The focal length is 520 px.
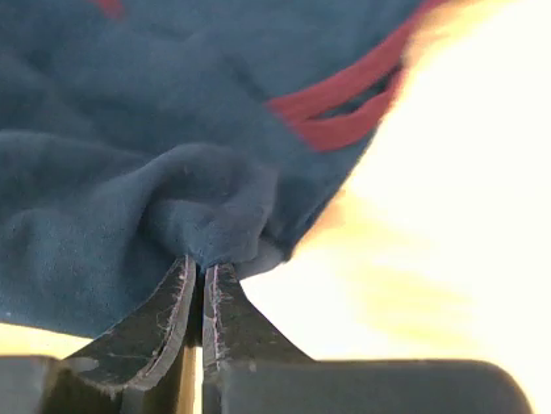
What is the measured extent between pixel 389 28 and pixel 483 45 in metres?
0.044

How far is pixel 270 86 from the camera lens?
0.281m

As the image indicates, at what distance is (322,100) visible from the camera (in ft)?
0.896

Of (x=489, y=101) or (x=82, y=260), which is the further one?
(x=489, y=101)

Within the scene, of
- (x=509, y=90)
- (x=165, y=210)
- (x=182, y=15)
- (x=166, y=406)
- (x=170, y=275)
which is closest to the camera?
(x=166, y=406)

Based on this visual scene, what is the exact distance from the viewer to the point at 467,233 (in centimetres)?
26.5

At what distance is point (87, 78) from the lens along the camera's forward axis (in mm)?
288

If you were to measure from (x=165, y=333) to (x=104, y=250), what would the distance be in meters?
0.089

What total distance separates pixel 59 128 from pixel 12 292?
0.392ft

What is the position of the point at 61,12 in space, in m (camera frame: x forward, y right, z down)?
(0.301, -0.130, -0.118)

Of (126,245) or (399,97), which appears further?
(399,97)

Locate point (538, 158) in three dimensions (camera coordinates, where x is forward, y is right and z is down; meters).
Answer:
(0.255, 0.123, -0.023)

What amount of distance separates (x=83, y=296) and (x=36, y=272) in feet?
0.063

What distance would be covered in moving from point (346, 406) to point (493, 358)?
0.855 ft

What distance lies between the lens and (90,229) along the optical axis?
0.562ft

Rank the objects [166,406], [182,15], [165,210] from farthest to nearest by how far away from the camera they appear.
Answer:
[182,15], [165,210], [166,406]

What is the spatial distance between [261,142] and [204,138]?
0.100 ft

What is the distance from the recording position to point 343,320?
0.924ft

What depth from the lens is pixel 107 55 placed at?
0.291m

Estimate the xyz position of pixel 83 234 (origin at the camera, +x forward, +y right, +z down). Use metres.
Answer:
(0.171, -0.065, 0.009)

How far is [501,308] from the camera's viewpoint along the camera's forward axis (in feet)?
0.862

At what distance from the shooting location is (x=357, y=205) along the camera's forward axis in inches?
10.89

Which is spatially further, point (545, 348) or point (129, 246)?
point (545, 348)
